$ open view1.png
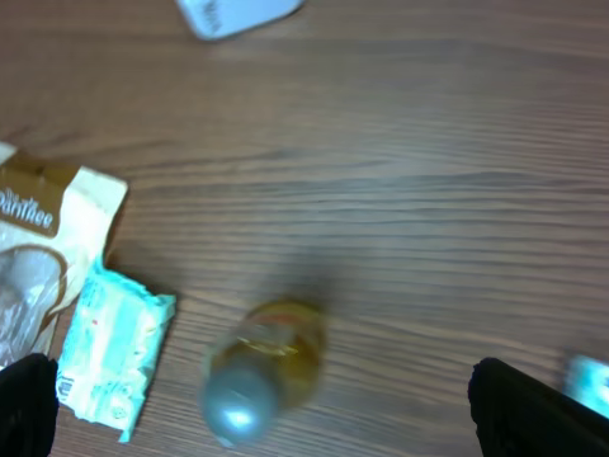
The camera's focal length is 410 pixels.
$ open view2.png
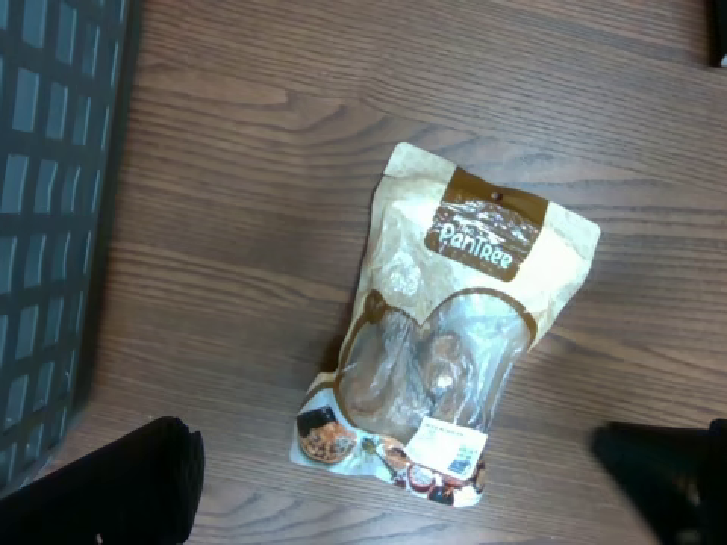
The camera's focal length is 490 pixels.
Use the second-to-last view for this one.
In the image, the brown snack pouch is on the left.
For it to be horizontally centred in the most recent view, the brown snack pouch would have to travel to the left.
